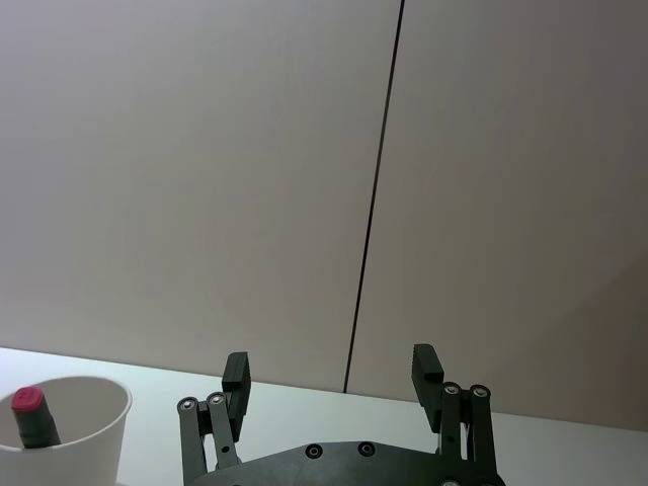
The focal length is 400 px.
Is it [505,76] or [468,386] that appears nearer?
[505,76]

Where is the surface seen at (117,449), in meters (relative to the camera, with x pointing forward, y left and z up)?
(0.292, 0.150, -0.152)

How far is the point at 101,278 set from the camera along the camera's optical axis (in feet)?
1.74

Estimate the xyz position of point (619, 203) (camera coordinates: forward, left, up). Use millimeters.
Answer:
(474, -357, 49)

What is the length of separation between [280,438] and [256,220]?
258 mm

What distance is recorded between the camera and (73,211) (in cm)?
51.2

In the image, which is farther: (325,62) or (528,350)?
(528,350)

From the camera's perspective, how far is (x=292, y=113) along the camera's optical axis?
47.5 cm

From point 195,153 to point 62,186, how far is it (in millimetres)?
181

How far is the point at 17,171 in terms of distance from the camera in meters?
0.50

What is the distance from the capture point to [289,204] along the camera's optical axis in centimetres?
49.8

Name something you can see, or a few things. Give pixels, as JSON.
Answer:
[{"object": "cup", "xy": [64, 426]}]

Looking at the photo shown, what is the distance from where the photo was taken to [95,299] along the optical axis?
1.762ft

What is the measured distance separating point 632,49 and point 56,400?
25.91 inches

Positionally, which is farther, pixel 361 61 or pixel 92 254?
pixel 92 254

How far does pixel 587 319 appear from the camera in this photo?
1.660ft

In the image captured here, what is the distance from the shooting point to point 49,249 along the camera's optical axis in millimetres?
524

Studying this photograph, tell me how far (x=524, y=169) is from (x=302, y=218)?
0.27 metres
